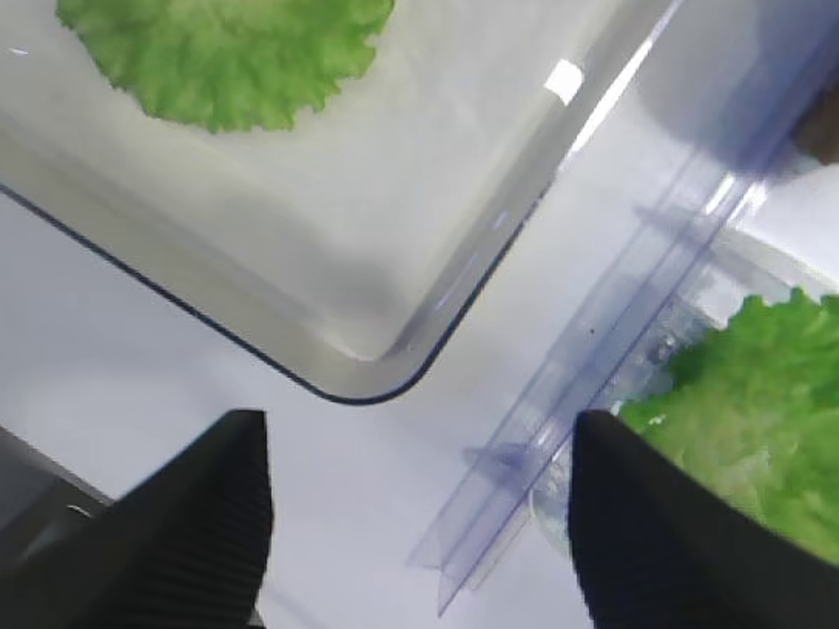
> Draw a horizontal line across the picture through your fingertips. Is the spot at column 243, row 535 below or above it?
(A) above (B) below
(B) below
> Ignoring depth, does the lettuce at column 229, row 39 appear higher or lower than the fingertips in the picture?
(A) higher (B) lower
(A) higher
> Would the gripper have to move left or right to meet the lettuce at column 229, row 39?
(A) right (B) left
(B) left
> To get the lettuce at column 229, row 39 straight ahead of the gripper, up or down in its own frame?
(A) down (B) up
(B) up
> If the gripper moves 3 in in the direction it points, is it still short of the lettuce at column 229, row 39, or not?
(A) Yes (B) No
(A) Yes
